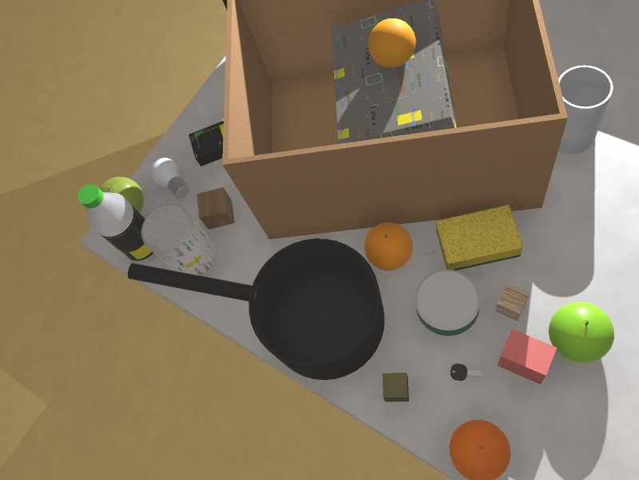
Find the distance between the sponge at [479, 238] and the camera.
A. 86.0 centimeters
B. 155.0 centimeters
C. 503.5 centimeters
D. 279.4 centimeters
A
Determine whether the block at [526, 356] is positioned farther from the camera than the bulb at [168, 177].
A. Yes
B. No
B
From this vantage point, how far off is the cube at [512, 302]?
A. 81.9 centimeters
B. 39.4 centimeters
A
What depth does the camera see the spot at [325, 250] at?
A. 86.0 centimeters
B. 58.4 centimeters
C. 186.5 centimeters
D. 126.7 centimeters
A
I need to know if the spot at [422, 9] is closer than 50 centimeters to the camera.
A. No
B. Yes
A
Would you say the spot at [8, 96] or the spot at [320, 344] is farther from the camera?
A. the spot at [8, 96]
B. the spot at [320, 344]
A
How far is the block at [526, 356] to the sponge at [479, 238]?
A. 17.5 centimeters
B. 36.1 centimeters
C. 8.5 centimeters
A
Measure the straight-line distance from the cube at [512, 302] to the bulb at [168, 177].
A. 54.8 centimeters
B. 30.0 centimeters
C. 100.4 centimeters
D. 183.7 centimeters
A
